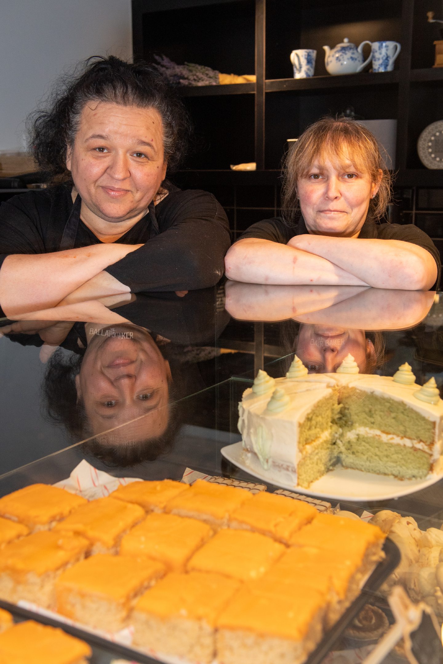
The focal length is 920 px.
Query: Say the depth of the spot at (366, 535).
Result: I'd estimate 2.6 feet.
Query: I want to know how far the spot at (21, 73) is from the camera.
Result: The spot at (21, 73) sits about 8.3 feet away.
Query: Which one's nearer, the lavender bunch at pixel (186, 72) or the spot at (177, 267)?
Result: That's the spot at (177, 267).
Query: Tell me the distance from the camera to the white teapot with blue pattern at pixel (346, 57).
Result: Roughly 8.5 feet.
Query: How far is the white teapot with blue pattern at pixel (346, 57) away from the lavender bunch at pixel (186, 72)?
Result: Close to 1.8 feet.
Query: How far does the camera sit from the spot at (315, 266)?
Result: About 4.8 feet.
